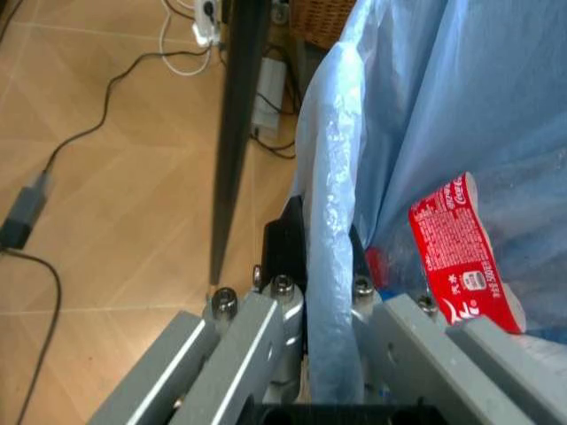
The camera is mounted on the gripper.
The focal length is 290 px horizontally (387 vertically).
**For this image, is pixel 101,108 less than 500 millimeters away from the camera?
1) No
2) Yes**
1

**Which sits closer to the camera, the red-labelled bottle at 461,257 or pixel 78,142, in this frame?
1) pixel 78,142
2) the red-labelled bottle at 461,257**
2

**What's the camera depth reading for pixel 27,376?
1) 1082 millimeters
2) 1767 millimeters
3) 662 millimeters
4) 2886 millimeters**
3

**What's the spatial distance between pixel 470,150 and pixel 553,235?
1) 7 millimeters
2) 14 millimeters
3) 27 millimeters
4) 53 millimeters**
4

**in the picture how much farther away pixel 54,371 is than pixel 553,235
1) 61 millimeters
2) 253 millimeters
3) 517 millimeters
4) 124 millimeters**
3

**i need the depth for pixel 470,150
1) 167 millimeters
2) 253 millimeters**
1

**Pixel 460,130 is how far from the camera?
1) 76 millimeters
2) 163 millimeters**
2

